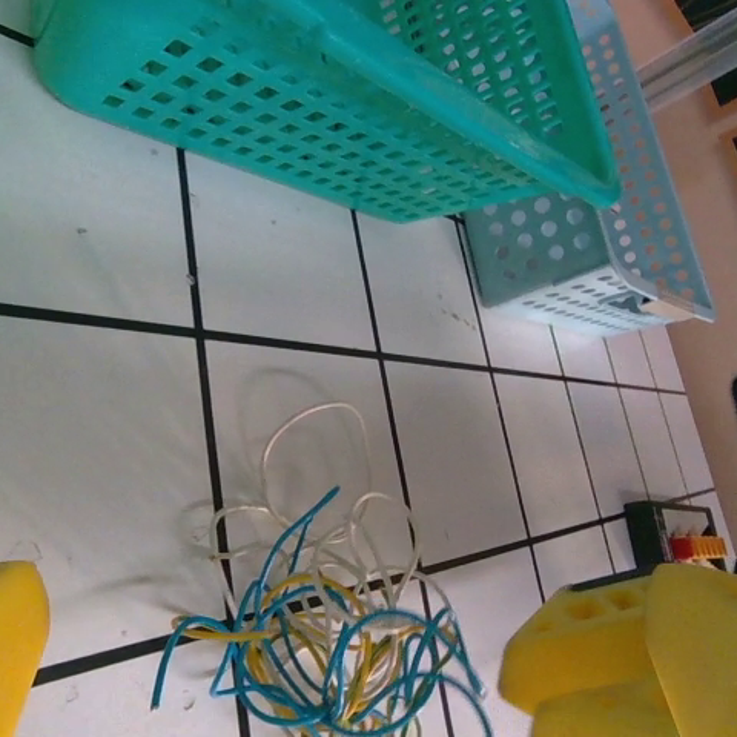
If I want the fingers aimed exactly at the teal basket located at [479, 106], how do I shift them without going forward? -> right by 4.3 cm; up by 6.3 cm
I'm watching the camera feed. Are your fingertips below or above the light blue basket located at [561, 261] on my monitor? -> below
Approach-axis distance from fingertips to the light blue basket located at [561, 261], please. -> 26.0 cm
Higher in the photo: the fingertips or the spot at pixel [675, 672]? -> the fingertips
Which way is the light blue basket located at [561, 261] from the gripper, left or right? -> right
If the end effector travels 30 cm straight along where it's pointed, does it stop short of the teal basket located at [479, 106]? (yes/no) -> no
